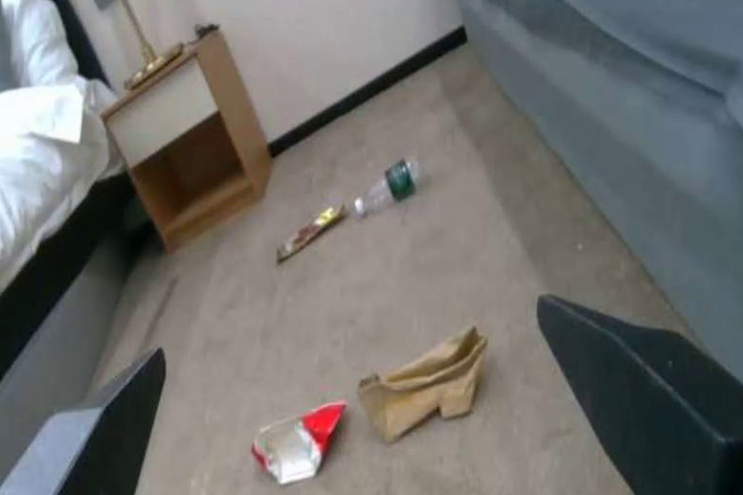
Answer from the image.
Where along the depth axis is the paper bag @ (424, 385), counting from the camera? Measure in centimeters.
66.3

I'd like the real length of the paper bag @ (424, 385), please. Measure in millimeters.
168

